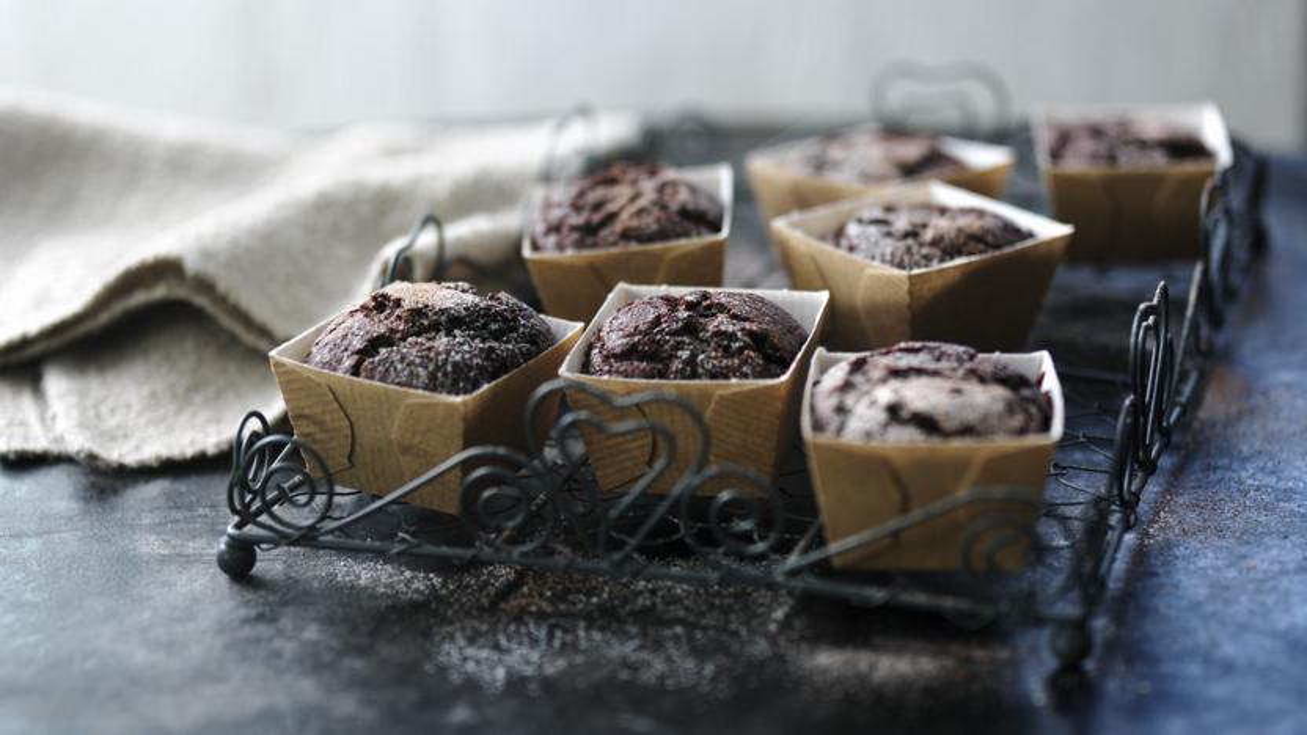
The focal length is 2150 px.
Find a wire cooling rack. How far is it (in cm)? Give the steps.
Position in the image: (783, 512)
Opposite edges: (217, 559), (1191, 410)
Apparent span = √((1191 − 217)² + (559 − 410)²) = 985 px
Physical span ≈ 26.9 cm
Distance = focal length × physical span ÷ apparent span = 2150 × 26.9 ÷ 985 = 58.7 cm
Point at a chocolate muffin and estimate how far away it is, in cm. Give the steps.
Position in the image: (432, 336)
Opposite edges: (313, 343), (549, 333)
Apparent span = √((549 − 313)² + (343 − 333)²) = 236 px
Physical span ≈ 6.7 cm
Distance = focal length × physical span ÷ apparent span = 2150 × 6.7 ÷ 236 = 61.0 cm
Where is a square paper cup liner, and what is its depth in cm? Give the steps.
Position in the image: (407, 418)
Opposite edges: (294, 424), (555, 409)
Apparent span = √((555 − 294)² + (424 − 409)²) = 261 px
Physical span ≈ 7.2 cm
Distance = focal length × physical span ÷ apparent span = 2150 × 7.2 ÷ 261 = 59.3 cm
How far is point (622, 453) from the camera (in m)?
0.59
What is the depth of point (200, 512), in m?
0.64
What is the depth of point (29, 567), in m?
0.60
